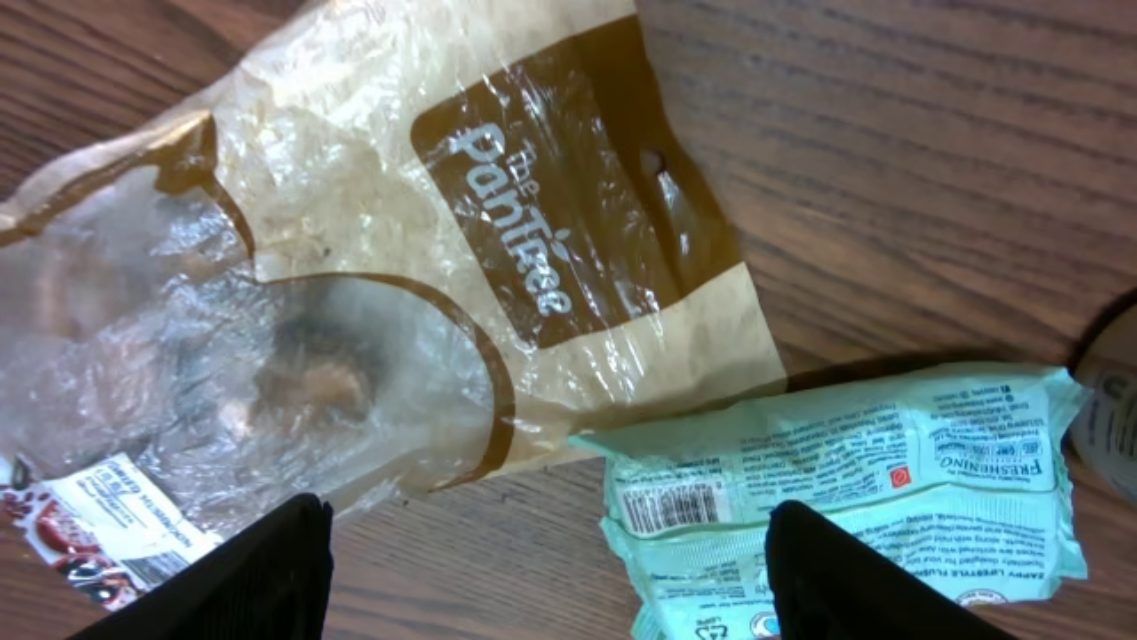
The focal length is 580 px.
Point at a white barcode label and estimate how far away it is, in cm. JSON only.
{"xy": [661, 507], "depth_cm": 15.5}
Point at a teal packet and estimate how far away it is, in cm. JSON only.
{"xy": [917, 454], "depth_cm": 14.1}
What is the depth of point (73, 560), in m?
0.17
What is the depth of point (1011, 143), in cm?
14.3
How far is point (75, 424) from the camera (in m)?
0.15
